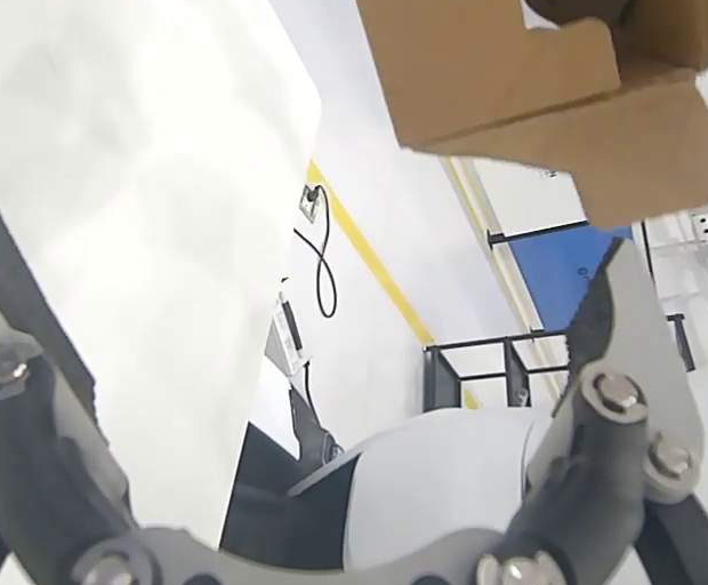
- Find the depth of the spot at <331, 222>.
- In camera coordinates, the spot at <331, 222> has a depth of 80.5 in.
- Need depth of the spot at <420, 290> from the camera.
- From the look of it, the spot at <420, 290> is 107.9 in from the camera.
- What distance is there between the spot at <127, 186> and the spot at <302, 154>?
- From the spot at <127, 186> to the spot at <302, 154> it is 12.0 in.
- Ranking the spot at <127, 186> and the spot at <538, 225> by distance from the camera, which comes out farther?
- Ranking the spot at <127, 186> and the spot at <538, 225> by depth, the farther comes out as the spot at <538, 225>.
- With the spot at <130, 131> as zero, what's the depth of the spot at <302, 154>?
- Seen from the camera, the spot at <302, 154> lies further off than the spot at <130, 131> by about 10.4 in.
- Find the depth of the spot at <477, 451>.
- Seen from the camera, the spot at <477, 451> lies at a depth of 20.2 in.
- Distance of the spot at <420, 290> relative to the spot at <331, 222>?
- The 3D distance between the spot at <331, 222> and the spot at <420, 290> comes to 33.3 in.
